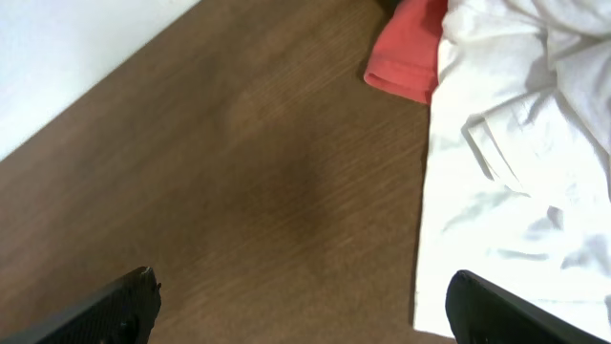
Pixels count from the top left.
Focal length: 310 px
Which way, and how far, should the hand shift sideways to be centered on the white garment at x=516, y=204 in metres? Leave out the unit. Positive means left.
Answer: -0.119
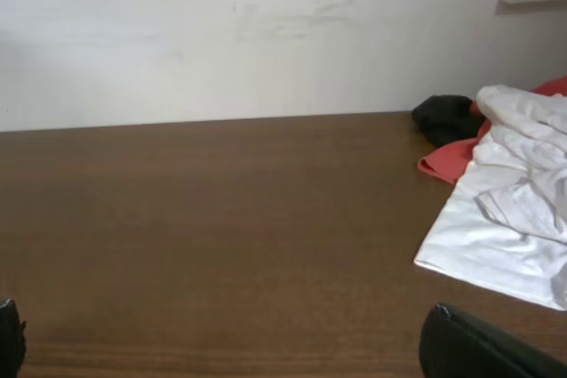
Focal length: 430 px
Which way, and how far, should the hand shift sideways to be centered on the red garment at x=443, y=165 in metres? Leave out the unit. Positive means left.
Answer: -0.236
